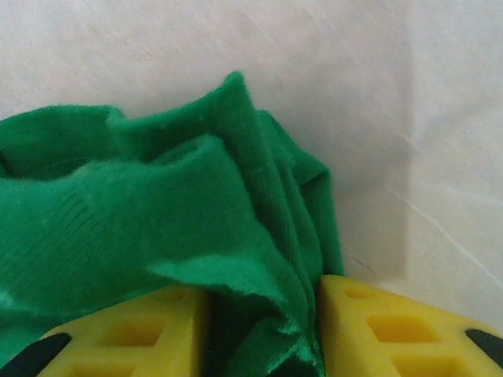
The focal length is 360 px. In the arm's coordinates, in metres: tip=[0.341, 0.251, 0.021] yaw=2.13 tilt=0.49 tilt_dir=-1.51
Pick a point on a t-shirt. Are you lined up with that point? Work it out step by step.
T-shirt: pixel (135, 203)
Spot straight below the gripper: (264, 294)
Offset right in the image ≈ -0.011 m
Offset up in the image ≈ 0.034 m
Image right, in the arm's axes = (cos(yaw), sin(yaw)) = (cos(2.13), sin(2.13)) = (-0.531, 0.848)
Image up, in the arm's axes = (-sin(yaw), cos(yaw)) = (-0.848, -0.531)
Move = offset right × image right + offset up × image up = -0.011 × (-0.531, 0.848) + 0.034 × (-0.848, -0.531) = (-0.023, -0.027) m
Target = tip + move = (0.341, 0.251) + (-0.023, -0.027) = (0.318, 0.224) m
Distance to move = √((-0.023)² + (-0.027)²) = 0.035 m
Lined up (within 0.02 m)? 0.035 ≥ 0.02, so no
